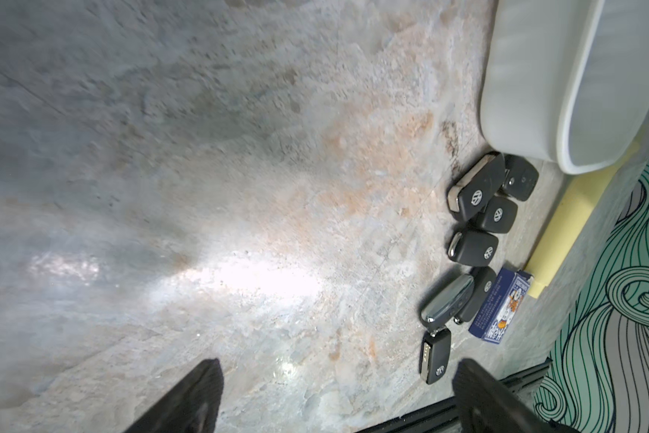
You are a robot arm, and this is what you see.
What forward advance puts the fingertips level with the glossy black car key @ column 435, row 344? Answer: 12.0 cm ahead.
Should the hand be moved left or right to match up with the glossy black car key @ column 435, row 344? Answer: My answer: right.
The small black chrome-rimmed car key @ column 495, row 218 closer than 9 cm to the fingertips? Yes or no? Answer: No.
Tell me the gap between the fingertips and the box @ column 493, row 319. Answer: I estimate 29.7 cm.
